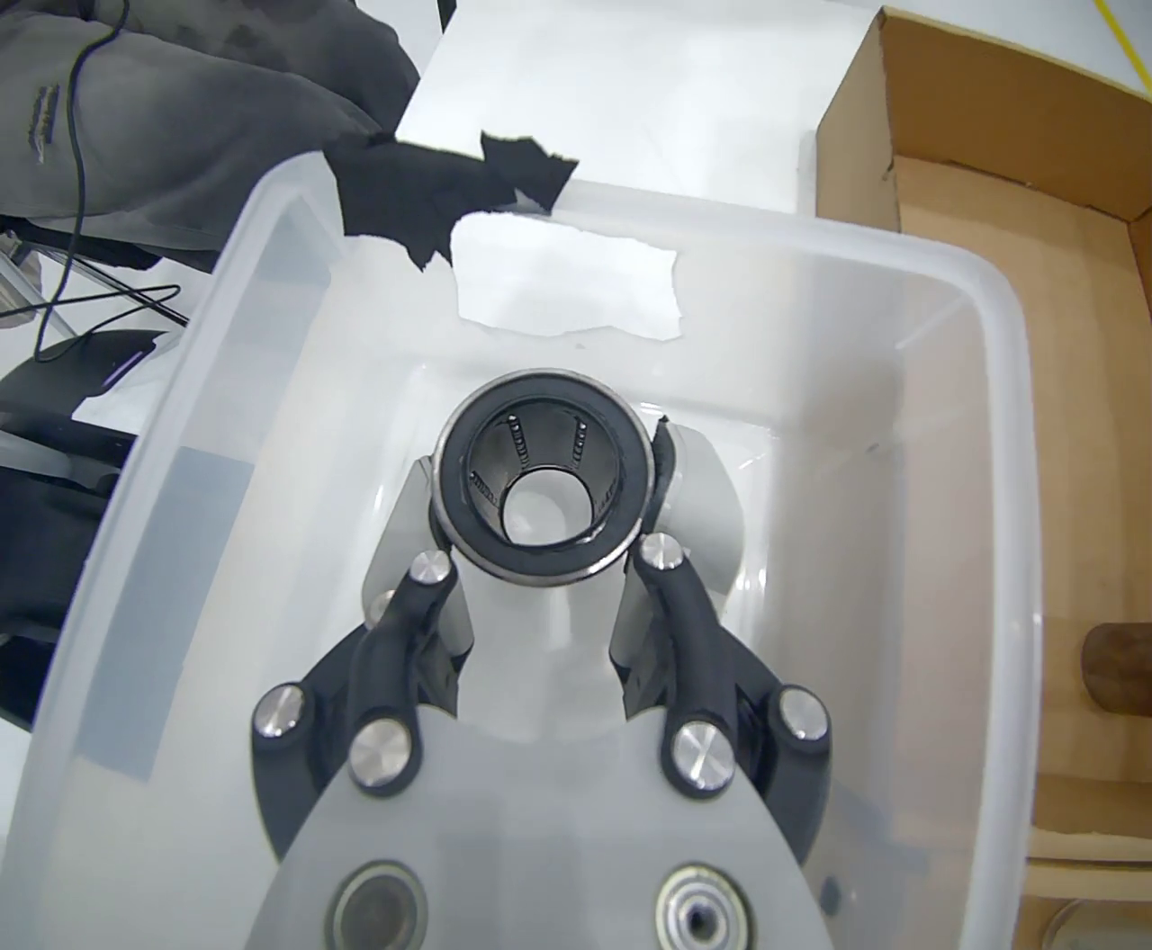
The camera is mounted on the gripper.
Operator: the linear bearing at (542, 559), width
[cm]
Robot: 5
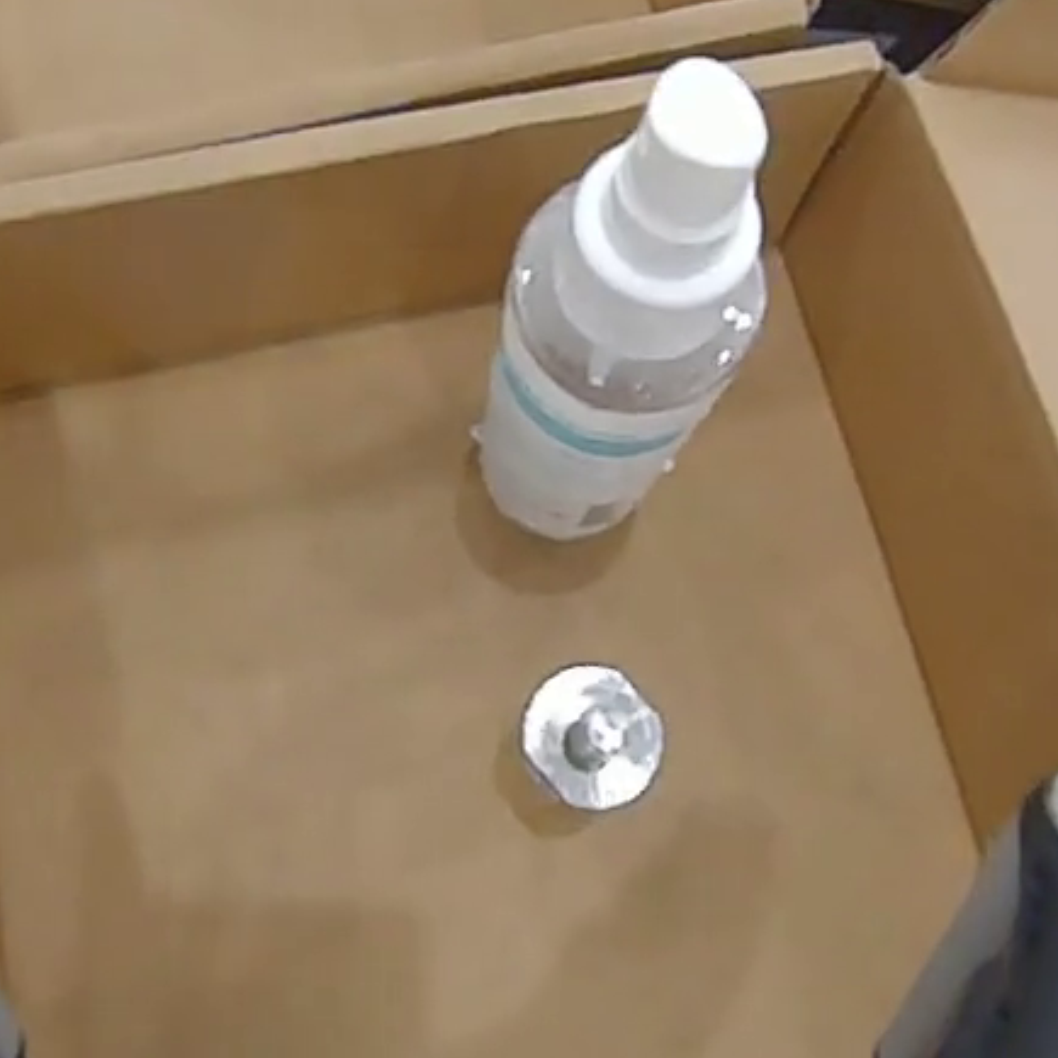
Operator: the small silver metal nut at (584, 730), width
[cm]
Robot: 3
